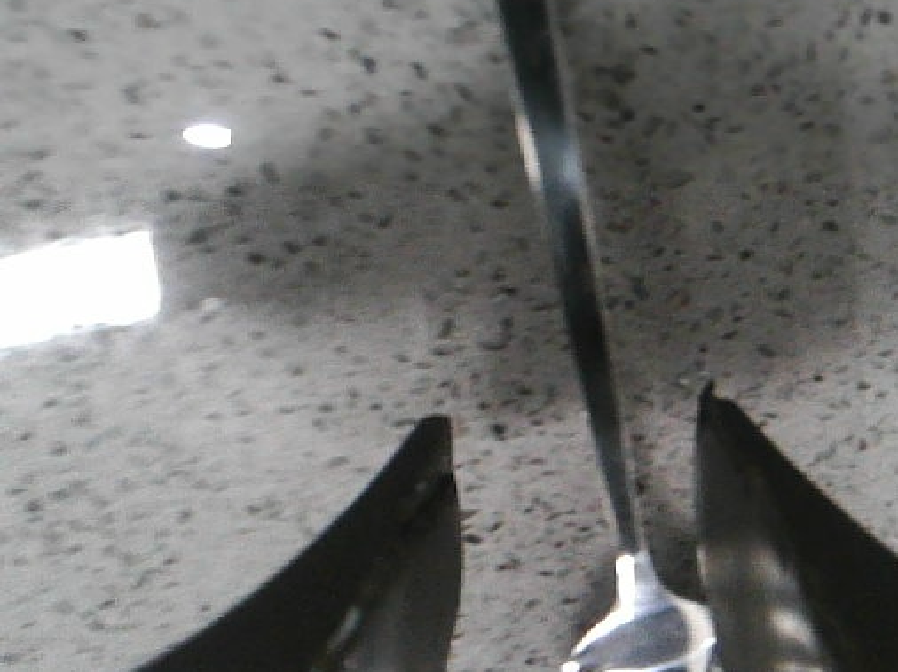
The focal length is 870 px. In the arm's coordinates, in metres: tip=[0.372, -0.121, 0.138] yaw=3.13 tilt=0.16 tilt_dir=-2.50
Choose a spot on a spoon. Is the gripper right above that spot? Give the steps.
Spoon: at (565, 213)
Spot straight below the gripper: (560, 386)
Offset right in the image ≈ 0.001 m
Offset up in the image ≈ 0.029 m
Image right, in the arm's axes = (cos(yaw), sin(yaw)) = (cos(3.13), sin(3.13)) = (-1.000, 0.012)
Image up, in the arm's axes = (-sin(yaw), cos(yaw)) = (-0.012, -1.000)
Move = offset right * image right + offset up * image up = 0.001 * (-1.000, 0.012) + 0.029 * (-0.012, -1.000) = (-0.001, -0.029) m
Goal = tip + move = (0.372, -0.121) + (-0.001, -0.029) = (0.371, -0.150) m
Distance to move = sqrt((-0.001)^2 + (-0.029)^2) = 0.029 m
Lined up (within 0.02 m)? 0.029 >= 0.02, so no
